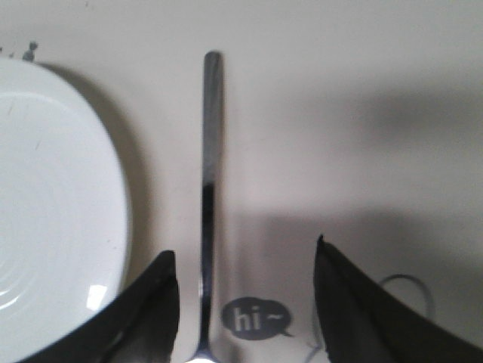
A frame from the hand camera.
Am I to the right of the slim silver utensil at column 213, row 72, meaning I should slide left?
yes
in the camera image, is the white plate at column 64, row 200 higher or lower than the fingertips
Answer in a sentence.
In the camera image, the white plate at column 64, row 200 appears higher than the fingertips.
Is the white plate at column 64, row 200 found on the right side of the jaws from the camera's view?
no
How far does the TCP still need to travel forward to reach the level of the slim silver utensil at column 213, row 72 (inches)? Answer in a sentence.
The gripper's remaining advance to be level with the slim silver utensil at column 213, row 72 is 3.7 inches.
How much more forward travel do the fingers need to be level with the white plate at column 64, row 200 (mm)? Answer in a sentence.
In the pointing direction, the distance still to close between the jaws and the white plate at column 64, row 200 is 78 millimetres.
